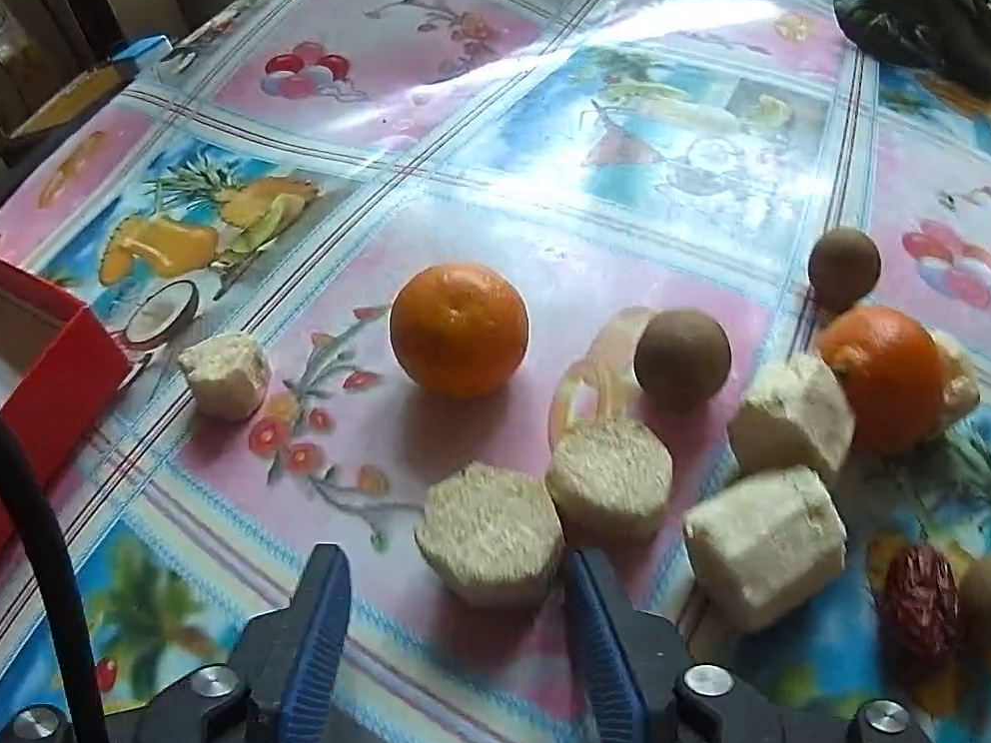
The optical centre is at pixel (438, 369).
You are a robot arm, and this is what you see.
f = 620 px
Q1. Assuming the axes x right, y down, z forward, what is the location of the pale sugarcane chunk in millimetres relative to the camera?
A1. (8, 25, 117)

